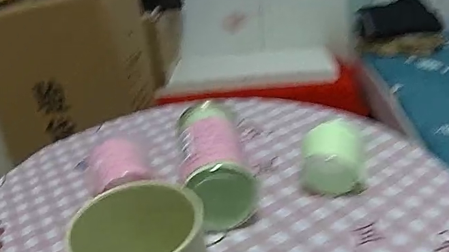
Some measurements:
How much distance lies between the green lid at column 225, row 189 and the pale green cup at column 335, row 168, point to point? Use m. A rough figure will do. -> 0.10 meters.
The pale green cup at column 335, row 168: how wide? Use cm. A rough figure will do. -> 6 centimeters.
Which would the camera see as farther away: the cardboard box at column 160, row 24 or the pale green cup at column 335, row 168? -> The cardboard box.
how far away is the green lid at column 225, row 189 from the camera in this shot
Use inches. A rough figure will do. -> 14 inches.
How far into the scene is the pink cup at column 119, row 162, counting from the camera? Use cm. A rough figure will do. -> 37 centimeters.
